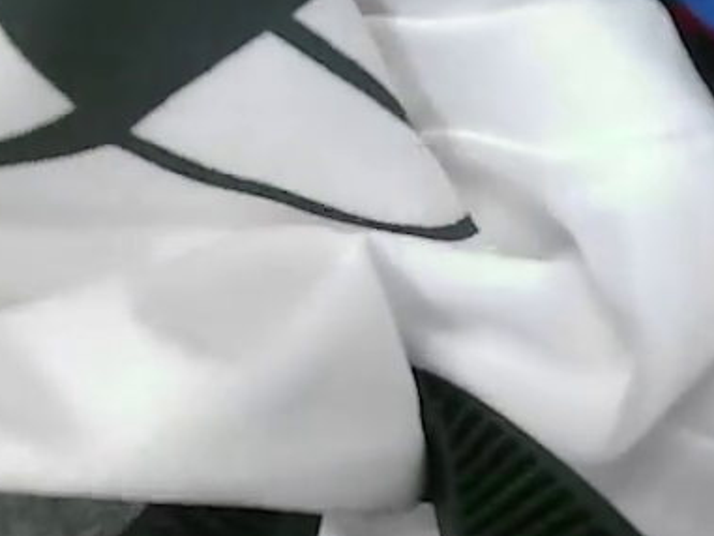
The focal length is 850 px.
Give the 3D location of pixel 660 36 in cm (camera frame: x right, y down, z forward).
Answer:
(4.2, -3.2, 11.5)

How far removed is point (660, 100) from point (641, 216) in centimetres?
1.6

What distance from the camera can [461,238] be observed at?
0.123 metres

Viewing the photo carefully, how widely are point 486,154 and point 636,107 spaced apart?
22 mm

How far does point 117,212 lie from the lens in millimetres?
123

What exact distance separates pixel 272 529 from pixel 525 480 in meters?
0.030

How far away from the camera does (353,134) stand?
120mm

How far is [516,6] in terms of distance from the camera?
11.6cm

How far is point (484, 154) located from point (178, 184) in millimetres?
43

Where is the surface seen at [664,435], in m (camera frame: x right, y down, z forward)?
(0.046, 0.025, 0.125)

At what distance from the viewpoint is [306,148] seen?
4.74 inches

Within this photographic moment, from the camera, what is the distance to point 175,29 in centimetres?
11.9

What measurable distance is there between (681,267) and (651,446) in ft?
0.097

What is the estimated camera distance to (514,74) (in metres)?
0.118

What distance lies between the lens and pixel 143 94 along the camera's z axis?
120mm

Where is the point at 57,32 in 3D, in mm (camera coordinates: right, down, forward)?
(-39, -31, 118)

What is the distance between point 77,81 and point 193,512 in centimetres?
6.0

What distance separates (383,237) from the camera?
12.1 centimetres
